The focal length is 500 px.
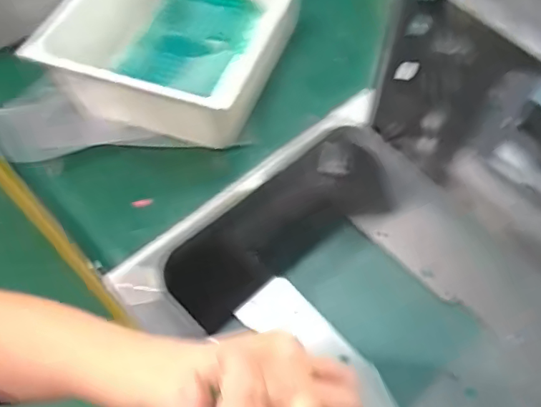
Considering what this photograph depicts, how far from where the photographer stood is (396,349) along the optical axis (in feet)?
1.928

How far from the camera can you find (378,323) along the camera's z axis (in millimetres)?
590

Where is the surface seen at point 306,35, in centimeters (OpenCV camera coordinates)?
(6.4, -28.2, 87.1)

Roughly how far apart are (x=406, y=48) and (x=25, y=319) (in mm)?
549

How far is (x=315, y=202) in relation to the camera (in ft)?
2.345

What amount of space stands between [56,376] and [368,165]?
0.544m

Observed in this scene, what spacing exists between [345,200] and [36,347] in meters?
0.519

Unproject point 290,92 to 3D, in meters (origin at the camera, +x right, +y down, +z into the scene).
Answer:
(0.037, -0.183, 0.858)

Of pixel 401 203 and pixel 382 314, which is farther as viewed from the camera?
pixel 401 203

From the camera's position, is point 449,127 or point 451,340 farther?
point 449,127

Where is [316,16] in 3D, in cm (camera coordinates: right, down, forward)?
(8.1, -31.3, 86.8)

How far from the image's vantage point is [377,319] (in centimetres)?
59.0

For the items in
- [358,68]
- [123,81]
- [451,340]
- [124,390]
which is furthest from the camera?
[358,68]

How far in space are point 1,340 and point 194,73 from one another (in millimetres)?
616

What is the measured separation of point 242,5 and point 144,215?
1.362 feet

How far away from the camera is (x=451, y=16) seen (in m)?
0.590

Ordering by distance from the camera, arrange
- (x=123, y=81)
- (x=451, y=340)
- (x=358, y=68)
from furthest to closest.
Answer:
(x=358, y=68) > (x=123, y=81) > (x=451, y=340)

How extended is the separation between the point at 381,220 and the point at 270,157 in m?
0.170

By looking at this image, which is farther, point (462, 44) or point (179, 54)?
point (179, 54)

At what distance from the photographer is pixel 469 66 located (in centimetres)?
64.0

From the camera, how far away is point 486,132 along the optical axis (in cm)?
65.7

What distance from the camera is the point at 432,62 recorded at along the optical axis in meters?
0.660

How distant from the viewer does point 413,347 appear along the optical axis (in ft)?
1.920
